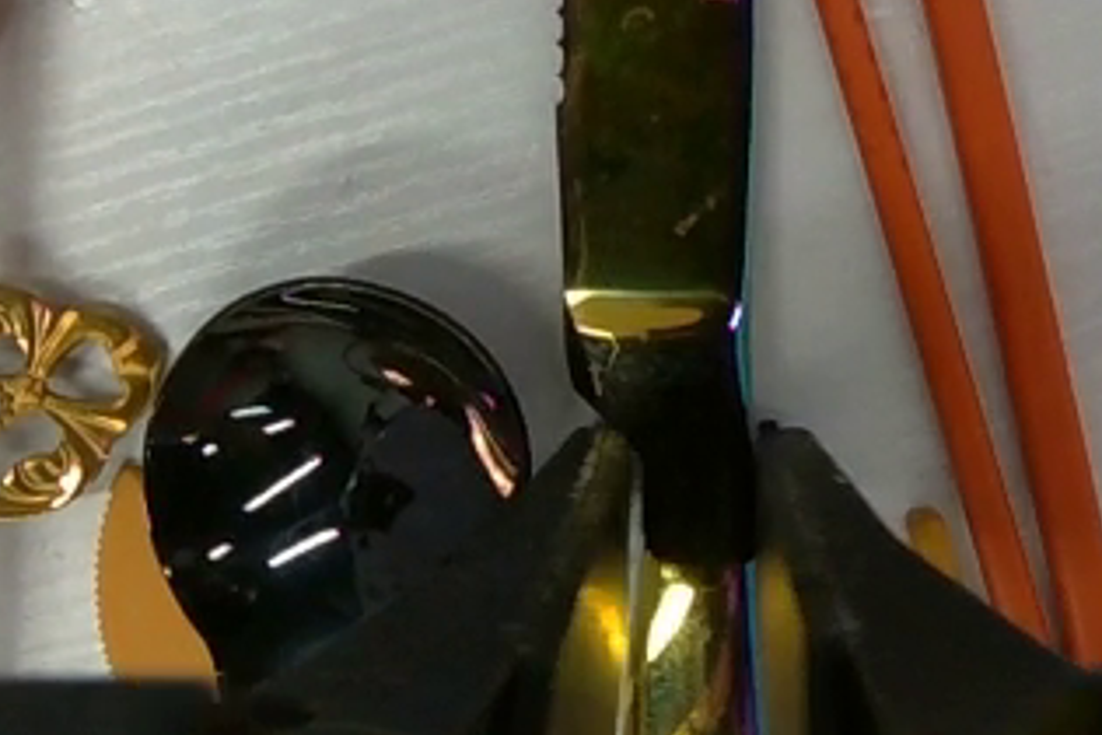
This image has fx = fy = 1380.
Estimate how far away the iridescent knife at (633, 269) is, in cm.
13.2
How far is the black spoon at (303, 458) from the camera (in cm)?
13.7
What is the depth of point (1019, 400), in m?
0.147
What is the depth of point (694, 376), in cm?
13.2
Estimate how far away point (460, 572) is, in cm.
9.9
